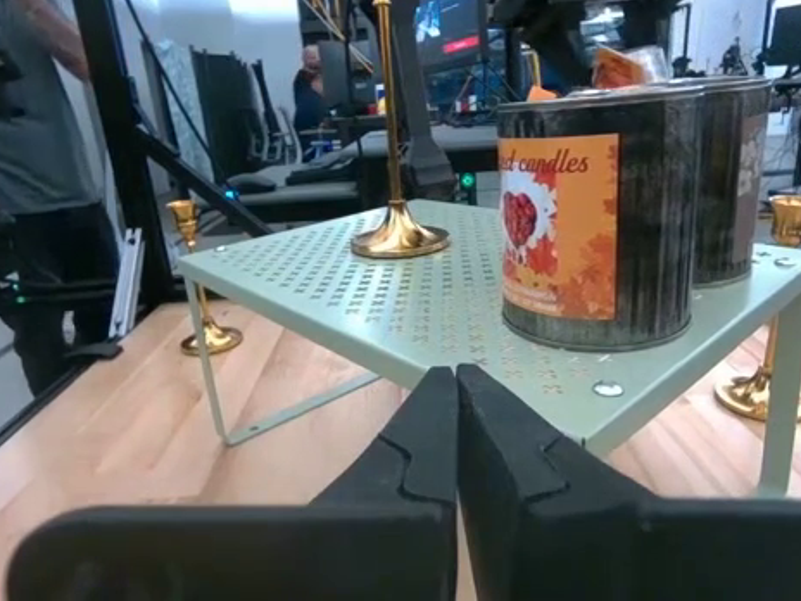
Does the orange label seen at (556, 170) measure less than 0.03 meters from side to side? no
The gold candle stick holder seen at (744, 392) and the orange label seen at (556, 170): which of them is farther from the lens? gold candle stick holder
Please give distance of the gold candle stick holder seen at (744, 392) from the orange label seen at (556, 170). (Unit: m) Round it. 0.35
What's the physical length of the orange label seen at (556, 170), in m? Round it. 0.06
